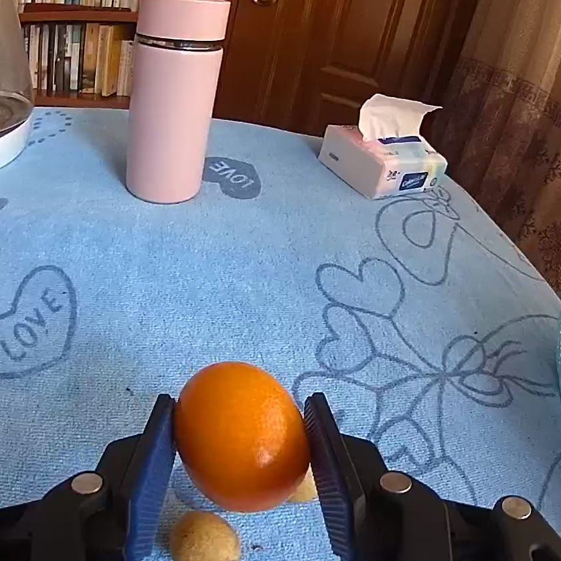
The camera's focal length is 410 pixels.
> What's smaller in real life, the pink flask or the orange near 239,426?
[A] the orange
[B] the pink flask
A
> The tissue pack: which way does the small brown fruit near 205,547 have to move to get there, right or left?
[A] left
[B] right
B
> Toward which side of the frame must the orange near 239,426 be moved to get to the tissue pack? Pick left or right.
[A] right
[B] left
A
